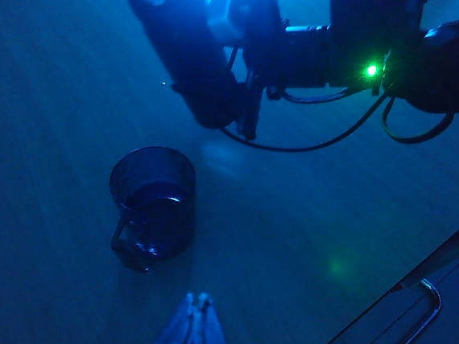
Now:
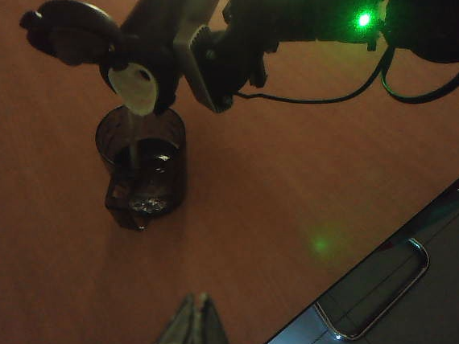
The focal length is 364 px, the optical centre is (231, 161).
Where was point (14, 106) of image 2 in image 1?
[34, 145]
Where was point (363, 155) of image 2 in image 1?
[369, 198]
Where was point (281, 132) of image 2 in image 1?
[288, 173]
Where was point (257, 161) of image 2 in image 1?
[265, 202]
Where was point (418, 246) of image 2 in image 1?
[429, 286]
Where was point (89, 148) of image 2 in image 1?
[104, 187]
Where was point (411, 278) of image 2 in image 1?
[423, 319]
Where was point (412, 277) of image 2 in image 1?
[425, 318]
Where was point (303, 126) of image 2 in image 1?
[311, 168]
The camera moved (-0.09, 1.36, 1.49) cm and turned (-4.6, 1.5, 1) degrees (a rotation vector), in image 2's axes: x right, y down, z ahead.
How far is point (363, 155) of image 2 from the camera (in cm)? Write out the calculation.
Same point in image 1: (369, 198)
Lens distortion: small
Corrected for the turn = (369, 198) rotated by (4.6, -1.5, -1) degrees = (358, 166)
Disparity in y = 166 − 155 = 11 px
Pixels from centre = 166 − 161 = 5 px
Depth = (focal length × move down − pixels from centre × move ahead) / disparity = (364 × 1.36 − 5 × 1.49) / 11 = (495.04 − 7.45) / 11 = 487.59 / 11 = 44.3 cm
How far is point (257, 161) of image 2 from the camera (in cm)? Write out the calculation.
Same point in image 1: (265, 202)
Lens distortion: small
Corrected for the turn = (265, 202) rotated by (4.6, -1.5, -1) degrees = (256, 172)
Disparity in y = 172 − 161 = 11 px
Pixels from centre = 172 − 161 = 11 px
Depth = (focal length × move down − pixels from centre × move ahead) / disparity = (364 × 1.36 − 11 × 1.49) / 11 = (495.04 − 16.39) / 11 = 478.65 / 11 = 43.5 cm
